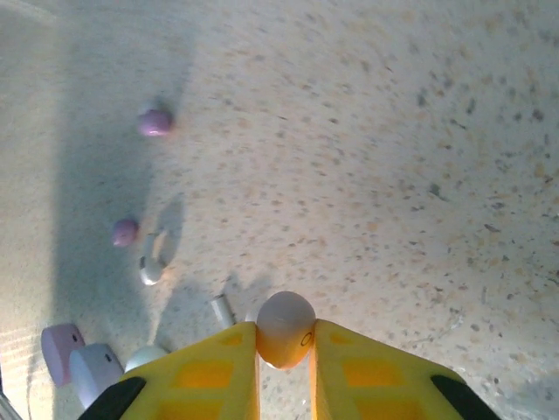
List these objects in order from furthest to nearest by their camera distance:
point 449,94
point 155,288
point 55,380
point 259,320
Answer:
1. point 55,380
2. point 155,288
3. point 449,94
4. point 259,320

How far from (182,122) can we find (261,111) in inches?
2.48

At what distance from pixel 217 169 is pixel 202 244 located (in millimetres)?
46

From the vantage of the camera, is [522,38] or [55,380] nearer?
[522,38]

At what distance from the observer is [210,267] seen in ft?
0.647

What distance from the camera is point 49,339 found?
1.051 ft

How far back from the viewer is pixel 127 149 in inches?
9.74

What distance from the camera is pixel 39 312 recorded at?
41.5 cm

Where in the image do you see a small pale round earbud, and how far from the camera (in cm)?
(285, 325), 8.1 cm

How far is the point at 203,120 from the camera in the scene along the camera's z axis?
191mm

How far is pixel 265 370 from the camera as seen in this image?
0.577 ft

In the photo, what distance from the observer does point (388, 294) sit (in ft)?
0.429

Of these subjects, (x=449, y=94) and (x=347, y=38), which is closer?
(x=449, y=94)

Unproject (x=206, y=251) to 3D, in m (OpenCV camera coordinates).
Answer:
(-0.043, 0.022, 0.199)

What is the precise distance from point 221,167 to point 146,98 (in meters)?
0.088

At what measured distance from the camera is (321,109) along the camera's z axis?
14.3 cm

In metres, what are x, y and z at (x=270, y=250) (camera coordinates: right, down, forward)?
(-0.005, 0.018, 0.167)

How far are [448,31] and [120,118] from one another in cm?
22.1
